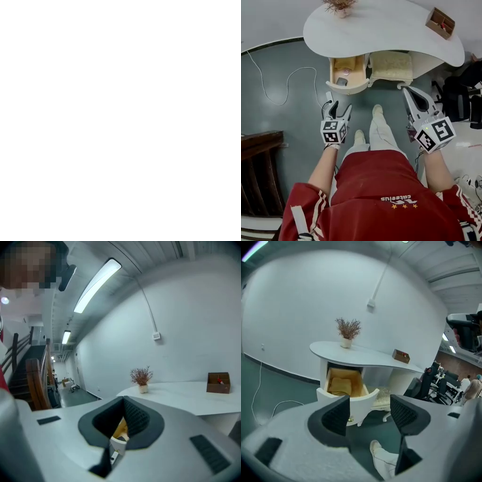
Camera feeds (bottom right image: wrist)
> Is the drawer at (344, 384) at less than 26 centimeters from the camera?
no
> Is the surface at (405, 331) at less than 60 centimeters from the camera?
no
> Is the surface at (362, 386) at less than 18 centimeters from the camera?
no
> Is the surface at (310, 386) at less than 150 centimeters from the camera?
yes
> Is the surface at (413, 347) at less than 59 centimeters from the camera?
no
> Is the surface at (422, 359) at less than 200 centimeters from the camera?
yes
